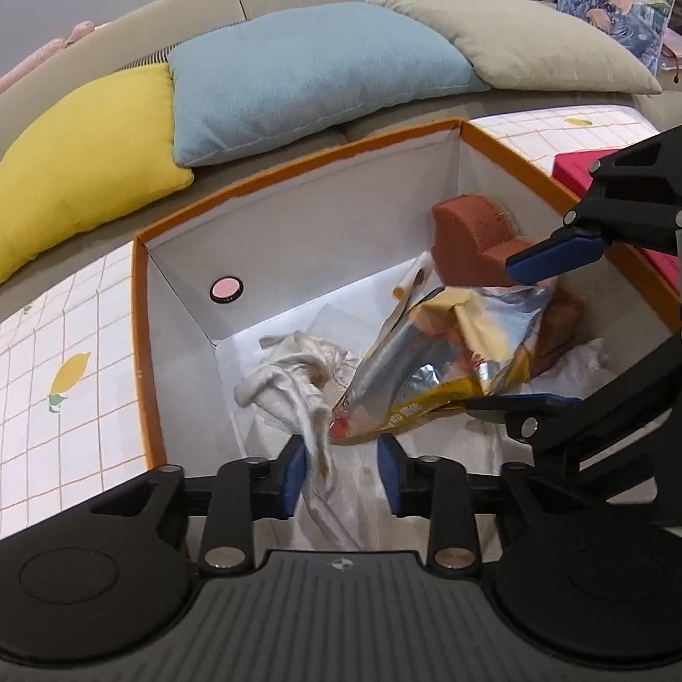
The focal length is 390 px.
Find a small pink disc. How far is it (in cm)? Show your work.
Location: (225, 289)
Edges: (209, 290), (243, 290)
Size in the image = 243 - 209 = 34 px
Actual size ≈ 2.3 cm
Distance = focal length × actual size / size in the image = 390 × 2.3 / 34 = 26.4 cm
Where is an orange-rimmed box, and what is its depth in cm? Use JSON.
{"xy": [288, 173], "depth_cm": 20.4}
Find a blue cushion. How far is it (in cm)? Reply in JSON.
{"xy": [307, 68], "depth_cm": 38.8}
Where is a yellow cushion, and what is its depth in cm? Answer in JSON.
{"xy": [72, 173], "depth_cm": 36.9}
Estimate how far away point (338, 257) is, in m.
0.267
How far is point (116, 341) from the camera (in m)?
0.312
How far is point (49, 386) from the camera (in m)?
0.301
